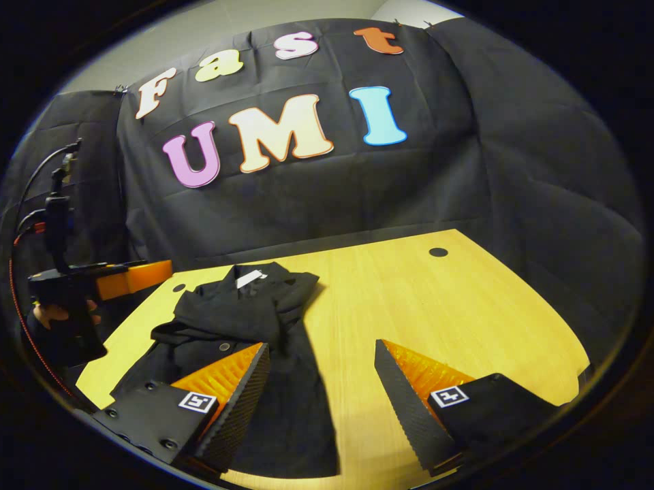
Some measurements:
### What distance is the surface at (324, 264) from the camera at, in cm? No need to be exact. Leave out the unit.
65

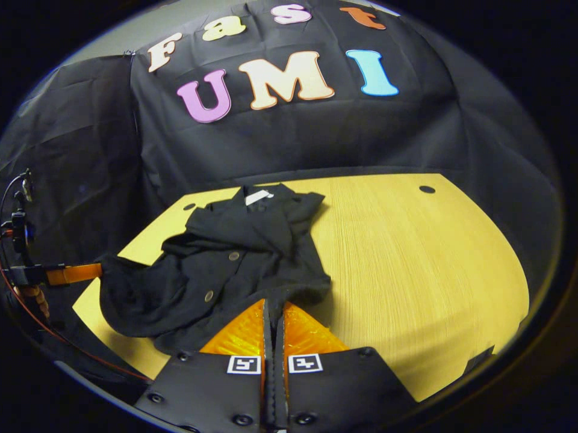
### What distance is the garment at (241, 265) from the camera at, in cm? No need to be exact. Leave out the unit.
35

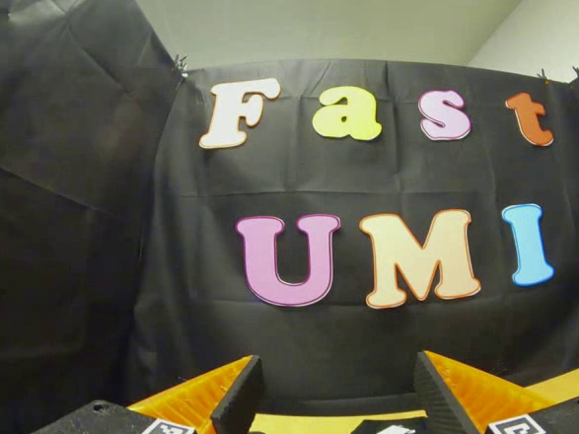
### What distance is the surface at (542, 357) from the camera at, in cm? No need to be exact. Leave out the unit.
64

